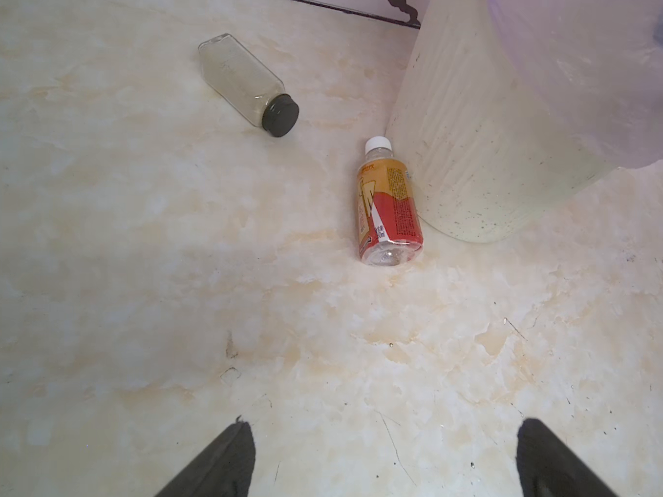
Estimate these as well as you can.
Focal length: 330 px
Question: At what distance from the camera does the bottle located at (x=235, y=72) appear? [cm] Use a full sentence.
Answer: The bottle located at (x=235, y=72) is at a depth of 33.6 centimeters.

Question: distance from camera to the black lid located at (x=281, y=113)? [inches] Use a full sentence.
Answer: The z-distance from the camera to the black lid located at (x=281, y=113) is 13.4 inches.

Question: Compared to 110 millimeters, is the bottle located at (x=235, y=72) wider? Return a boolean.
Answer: false

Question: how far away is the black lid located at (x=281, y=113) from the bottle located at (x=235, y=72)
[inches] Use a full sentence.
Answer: Measured point to point, the bottle located at (x=235, y=72) and the black lid located at (x=281, y=113) are 2.3 inches apart.

